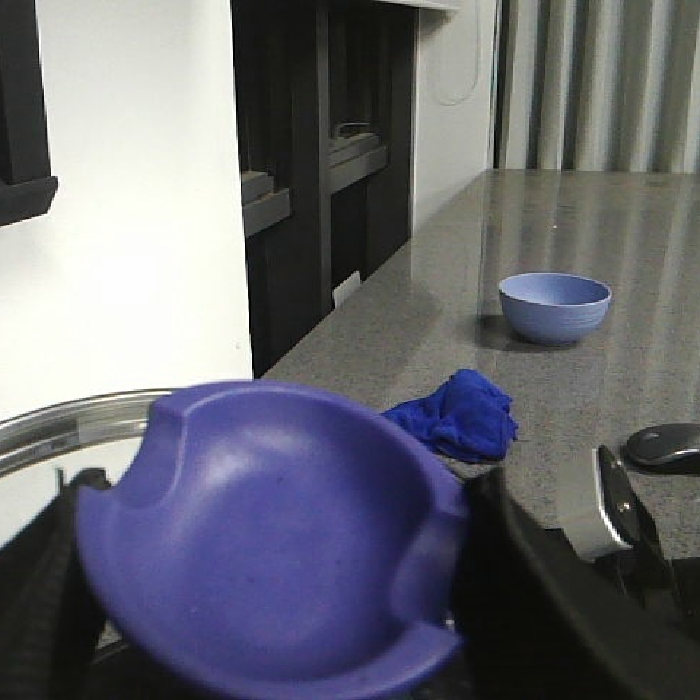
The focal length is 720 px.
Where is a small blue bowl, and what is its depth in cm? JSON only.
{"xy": [553, 308], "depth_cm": 94.8}
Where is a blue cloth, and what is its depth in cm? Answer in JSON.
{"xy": [457, 417], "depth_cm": 76.7}
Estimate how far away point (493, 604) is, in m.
0.104
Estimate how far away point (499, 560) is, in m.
0.104
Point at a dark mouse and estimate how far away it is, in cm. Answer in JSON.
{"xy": [678, 448], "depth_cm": 70.1}
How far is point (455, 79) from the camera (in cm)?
239.3
